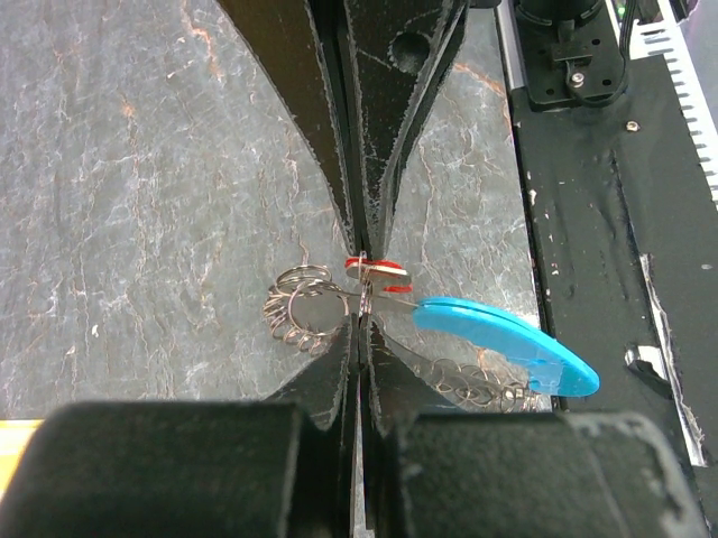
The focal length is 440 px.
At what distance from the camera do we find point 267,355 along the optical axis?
32.1 centimetres

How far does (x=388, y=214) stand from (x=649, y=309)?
0.740 ft

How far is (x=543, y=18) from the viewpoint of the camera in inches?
13.63

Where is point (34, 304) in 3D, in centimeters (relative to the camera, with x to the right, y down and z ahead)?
(-29.5, 3.0, 38.8)

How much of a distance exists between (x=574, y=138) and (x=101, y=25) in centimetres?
53.3

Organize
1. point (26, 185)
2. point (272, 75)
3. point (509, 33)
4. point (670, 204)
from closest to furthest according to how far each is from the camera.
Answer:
point (272, 75) → point (670, 204) → point (509, 33) → point (26, 185)

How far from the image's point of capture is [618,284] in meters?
0.282

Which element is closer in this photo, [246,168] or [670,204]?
[670,204]

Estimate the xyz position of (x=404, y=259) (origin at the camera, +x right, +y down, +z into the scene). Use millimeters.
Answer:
(29, -8, 323)

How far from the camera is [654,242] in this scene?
0.934 ft

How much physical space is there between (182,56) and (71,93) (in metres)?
0.136

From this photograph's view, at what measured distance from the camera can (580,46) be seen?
1.096ft

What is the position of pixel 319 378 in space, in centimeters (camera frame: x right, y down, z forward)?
(-1.0, 2.3, 9.2)

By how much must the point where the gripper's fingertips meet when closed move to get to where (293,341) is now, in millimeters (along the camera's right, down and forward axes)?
(-51, 33, 171)

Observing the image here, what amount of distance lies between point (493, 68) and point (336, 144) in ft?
1.020

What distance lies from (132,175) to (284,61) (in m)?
0.384

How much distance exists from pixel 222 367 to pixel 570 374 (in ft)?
0.793

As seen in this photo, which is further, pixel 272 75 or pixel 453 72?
pixel 453 72

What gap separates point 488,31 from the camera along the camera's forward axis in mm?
378

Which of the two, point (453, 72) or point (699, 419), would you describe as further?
point (453, 72)

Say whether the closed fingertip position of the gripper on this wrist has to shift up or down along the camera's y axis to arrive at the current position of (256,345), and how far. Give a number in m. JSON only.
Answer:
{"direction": "down", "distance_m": 0.037}

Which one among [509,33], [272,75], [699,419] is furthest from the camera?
[509,33]

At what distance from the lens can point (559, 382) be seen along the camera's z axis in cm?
19.5

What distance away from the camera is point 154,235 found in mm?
383

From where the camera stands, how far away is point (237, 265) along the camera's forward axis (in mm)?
353

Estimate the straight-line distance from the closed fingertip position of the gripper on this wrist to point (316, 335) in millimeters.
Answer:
172

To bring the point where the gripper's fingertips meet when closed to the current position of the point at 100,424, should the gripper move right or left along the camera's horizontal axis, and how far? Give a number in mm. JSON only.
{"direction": "left", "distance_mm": 18}
